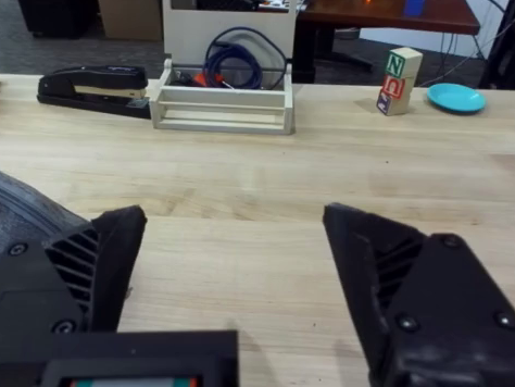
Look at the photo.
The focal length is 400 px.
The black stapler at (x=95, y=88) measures 6 centimeters across.
